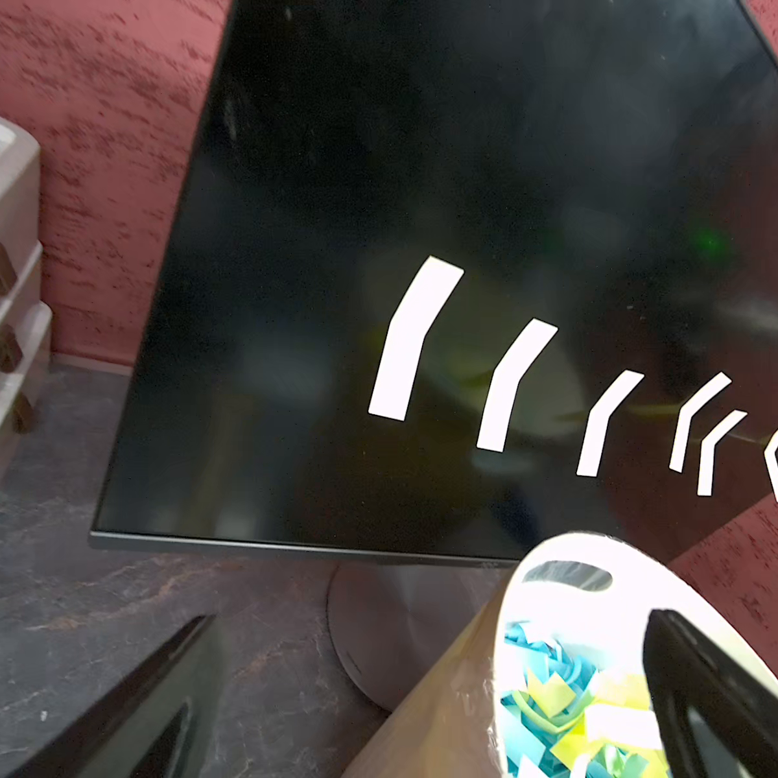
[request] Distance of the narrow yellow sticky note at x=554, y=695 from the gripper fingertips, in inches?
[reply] 10.6
